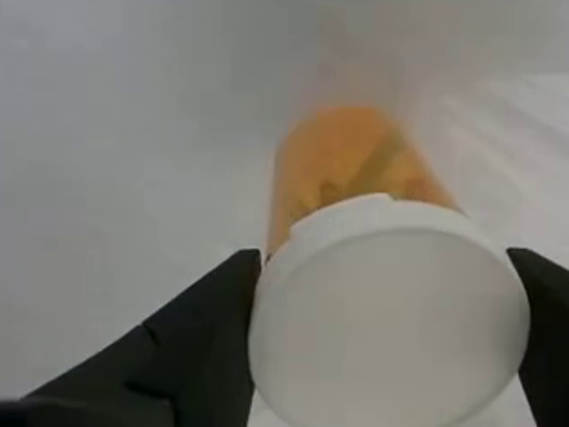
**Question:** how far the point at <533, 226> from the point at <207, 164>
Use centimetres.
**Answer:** 10

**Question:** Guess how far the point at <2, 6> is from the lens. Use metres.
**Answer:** 0.18

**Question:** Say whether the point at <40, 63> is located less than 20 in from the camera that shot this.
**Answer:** Yes.

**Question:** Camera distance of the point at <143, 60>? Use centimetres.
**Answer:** 18

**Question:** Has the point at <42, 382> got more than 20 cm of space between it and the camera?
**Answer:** Yes.

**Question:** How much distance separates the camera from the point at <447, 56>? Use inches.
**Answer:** 6

